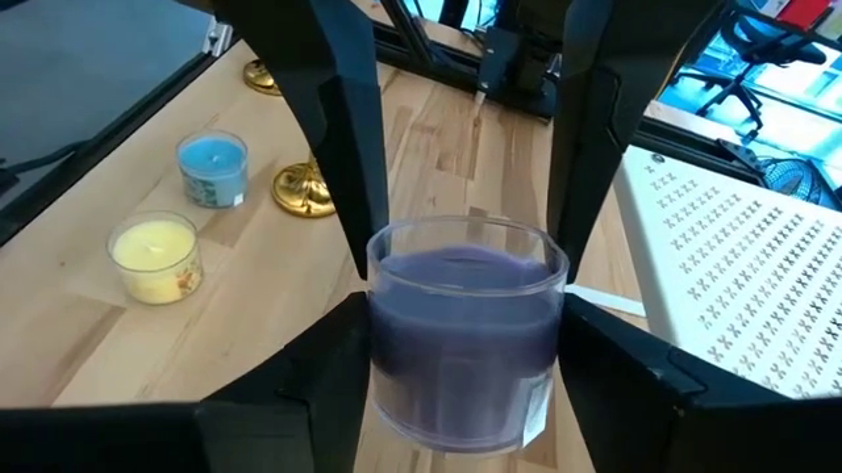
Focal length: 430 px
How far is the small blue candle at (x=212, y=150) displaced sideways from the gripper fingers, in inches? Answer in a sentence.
The lateral shift required before the jaws line up with the small blue candle at (x=212, y=150) is 7.4 inches to the left.
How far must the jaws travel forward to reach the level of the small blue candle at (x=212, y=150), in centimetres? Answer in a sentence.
The forward offset of the small blue candle at (x=212, y=150) from the gripper's fingertips along the approach axis is 25.1 centimetres.
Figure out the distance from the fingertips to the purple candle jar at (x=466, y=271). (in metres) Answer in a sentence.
The distance from the fingertips to the purple candle jar at (x=466, y=271) is 0.010 metres.
